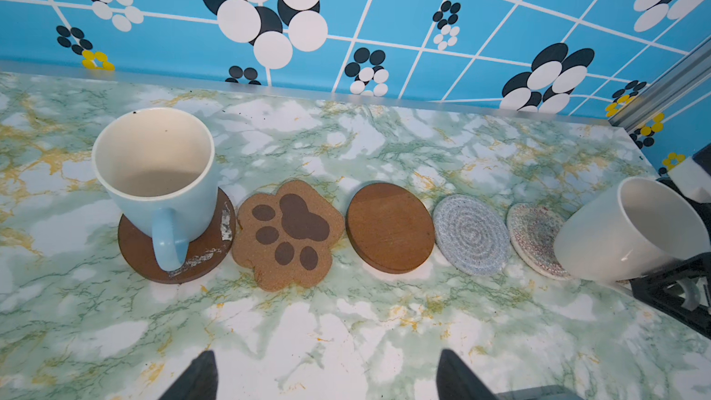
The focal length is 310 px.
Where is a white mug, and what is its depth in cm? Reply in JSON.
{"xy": [641, 238], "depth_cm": 27.7}
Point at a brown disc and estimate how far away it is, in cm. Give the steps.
Position in the image: (390, 228)
Opposite edges: (356, 194), (423, 262)
Size in pixels = √((423 - 356)² + (262 - 194)²) = 95 px
Physical size ≈ 10.9 cm
Depth = focal length × physical size / size in pixels = 310 × 10.9 / 95 = 35.6 cm
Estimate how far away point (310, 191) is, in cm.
38.2
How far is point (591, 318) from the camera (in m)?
0.375
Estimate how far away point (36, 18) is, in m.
0.383
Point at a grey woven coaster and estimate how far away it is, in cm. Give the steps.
Position in the image: (469, 226)
Opposite edges: (466, 195), (477, 275)
Size in pixels = √((477 - 466)² + (275 - 195)²) = 81 px
Physical size ≈ 10.2 cm
Depth = focal length × physical size / size in pixels = 310 × 10.2 / 81 = 39.0 cm
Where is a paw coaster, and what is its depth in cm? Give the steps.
Position in the image: (289, 234)
Opposite edges: (248, 198), (325, 275)
Size in pixels = √((325 - 248)² + (275 - 198)²) = 109 px
Physical size ≈ 12.1 cm
Depth = focal length × physical size / size in pixels = 310 × 12.1 / 109 = 34.4 cm
